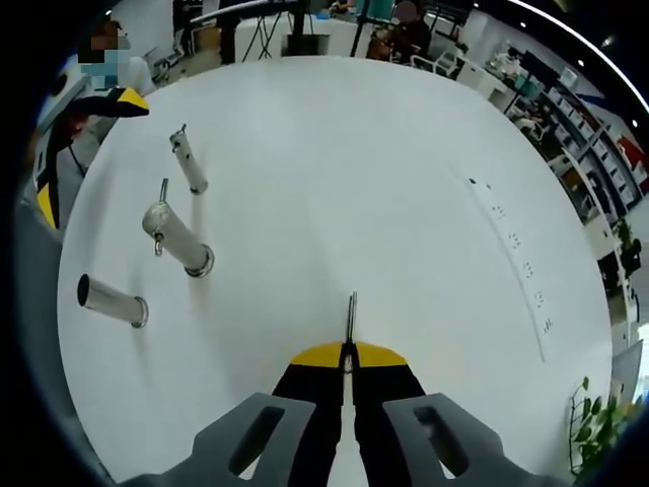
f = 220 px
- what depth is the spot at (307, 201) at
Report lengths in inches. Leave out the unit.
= 7
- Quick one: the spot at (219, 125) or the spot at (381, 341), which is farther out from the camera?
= spot at (219, 125)
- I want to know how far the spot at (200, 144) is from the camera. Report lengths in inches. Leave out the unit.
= 7
